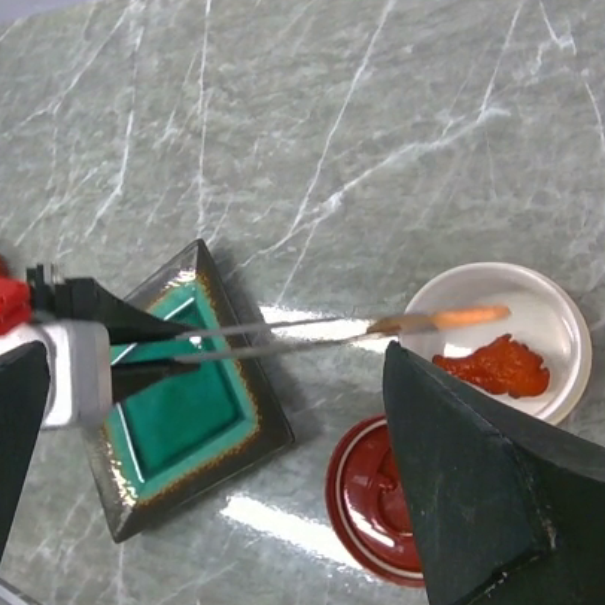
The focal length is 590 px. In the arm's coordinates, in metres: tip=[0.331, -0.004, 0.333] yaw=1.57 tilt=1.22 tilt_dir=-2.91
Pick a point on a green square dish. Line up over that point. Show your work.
Green square dish: pixel (203, 425)
Spot straight below the gripper: (476, 417)
Gap right in the image ~ -0.226 m
Gap up in the image ~ -0.001 m
Image right, in the arm's axes = (cos(yaw), sin(yaw)) = (cos(1.57), sin(1.57)) = (0.001, 1.000)
Image up, in the arm's axes = (-sin(yaw), cos(yaw)) = (-1.000, 0.001)
Move = gap right * image right + gap up * image up = -0.226 * (0.001, 1.000) + (-0.001) * (-1.000, 0.001) = (0.001, -0.226) m
Target = tip + move = (0.331, -0.004) + (0.001, -0.226) = (0.332, -0.230) m
Distance to move = sqrt(0.001**2 + (-0.226)**2) = 0.226 m
Lined up already (within 0.02 m)? 0.226 >= 0.02, so no
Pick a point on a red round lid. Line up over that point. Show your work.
Red round lid: pixel (365, 502)
Spot straight below the gripper: (476, 417)
Gap right in the image ~ -0.082 m
Gap up in the image ~ -0.059 m
Image right, in the arm's axes = (cos(yaw), sin(yaw)) = (cos(1.57), sin(1.57)) = (0.001, 1.000)
Image up, in the arm's axes = (-sin(yaw), cos(yaw)) = (-1.000, 0.001)
Move = gap right * image right + gap up * image up = -0.082 * (0.001, 1.000) + (-0.059) * (-1.000, 0.001) = (0.059, -0.082) m
Target = tip + move = (0.331, -0.004) + (0.059, -0.082) = (0.390, -0.086) m
Distance to move = sqrt(0.059**2 + (-0.082)**2) = 0.101 m
Lined up already (within 0.02 m)? 0.101 >= 0.02, so no
